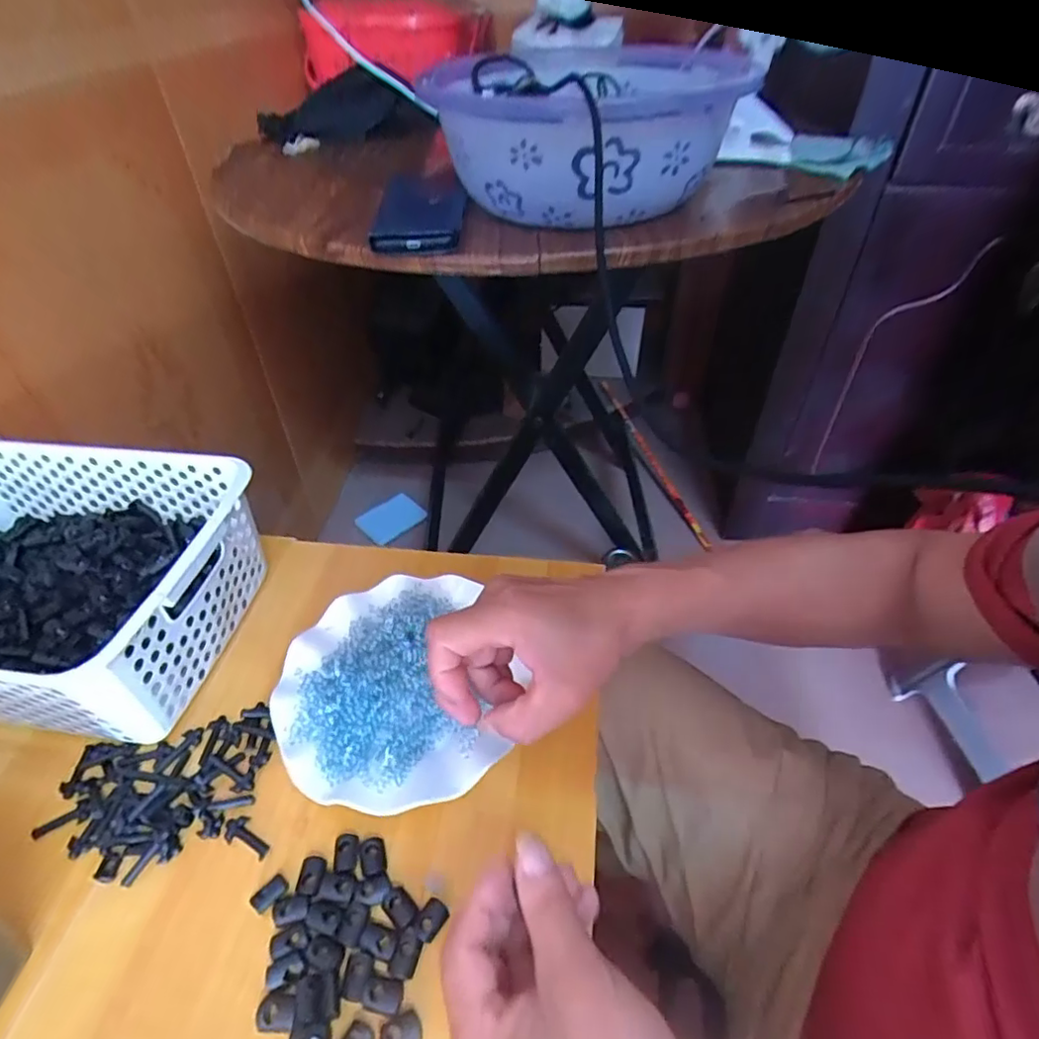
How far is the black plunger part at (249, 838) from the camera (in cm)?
36.4
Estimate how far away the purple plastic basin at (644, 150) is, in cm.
52.0
